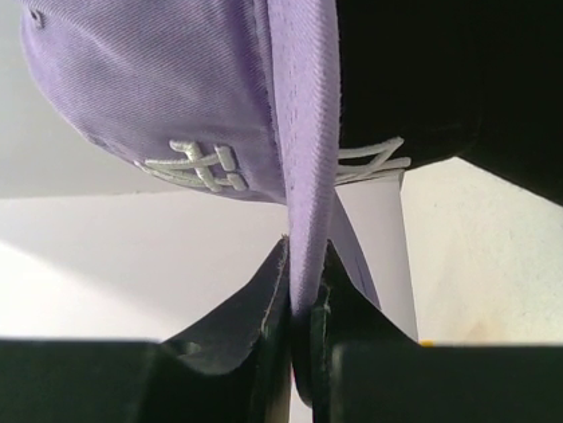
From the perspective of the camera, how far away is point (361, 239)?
3.185 ft

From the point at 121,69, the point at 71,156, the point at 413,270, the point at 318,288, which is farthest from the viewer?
the point at 71,156

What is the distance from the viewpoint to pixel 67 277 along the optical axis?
0.99m

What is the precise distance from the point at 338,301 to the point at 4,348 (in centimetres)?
7.0

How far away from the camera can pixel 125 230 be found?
1024 mm

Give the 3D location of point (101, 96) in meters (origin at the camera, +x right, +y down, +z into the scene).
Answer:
(-0.053, -0.034, 0.159)

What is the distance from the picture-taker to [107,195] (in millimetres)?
1062

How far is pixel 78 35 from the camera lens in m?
0.15

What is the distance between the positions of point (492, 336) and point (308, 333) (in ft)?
1.28

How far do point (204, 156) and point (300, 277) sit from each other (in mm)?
80

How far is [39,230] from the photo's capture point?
1.04m

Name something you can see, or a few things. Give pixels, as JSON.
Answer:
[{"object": "black cap", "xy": [546, 26]}]

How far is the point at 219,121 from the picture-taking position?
150 millimetres

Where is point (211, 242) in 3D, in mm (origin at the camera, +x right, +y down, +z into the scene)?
(-128, 57, 996)

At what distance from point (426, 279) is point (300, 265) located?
0.64 metres

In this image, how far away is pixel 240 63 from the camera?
0.432ft

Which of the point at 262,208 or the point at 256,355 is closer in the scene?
the point at 256,355

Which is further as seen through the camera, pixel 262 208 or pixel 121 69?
pixel 262 208
